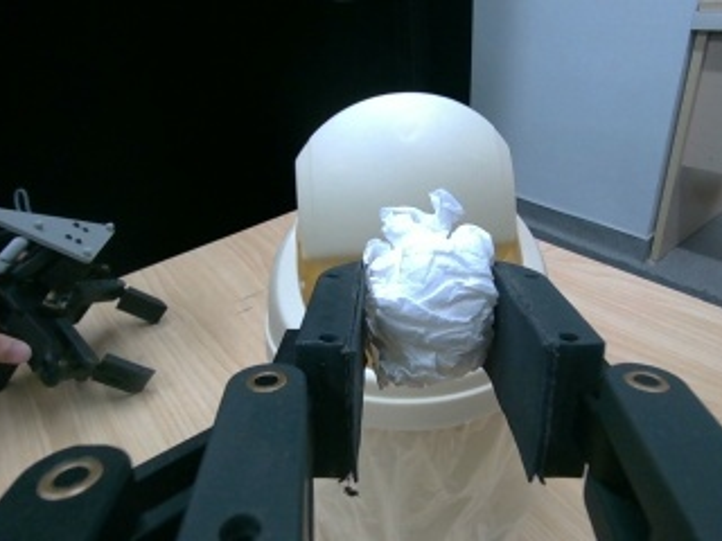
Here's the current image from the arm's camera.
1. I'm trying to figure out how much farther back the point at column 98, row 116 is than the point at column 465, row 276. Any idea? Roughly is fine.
83 cm.
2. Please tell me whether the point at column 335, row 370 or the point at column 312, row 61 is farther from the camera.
The point at column 312, row 61.
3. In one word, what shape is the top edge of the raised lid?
Curved
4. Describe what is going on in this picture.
A black gripper is holding a crumpled white wad in front of an off-white bin with its lid raised. Another black gripper is on the left, with a fingertip visible beside it. Behind them are a very dark area and a pale panel.
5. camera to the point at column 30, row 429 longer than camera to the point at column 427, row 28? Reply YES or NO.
NO.
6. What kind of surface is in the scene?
A light wood-grain surface
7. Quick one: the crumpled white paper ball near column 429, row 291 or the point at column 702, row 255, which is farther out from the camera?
The point at column 702, row 255.
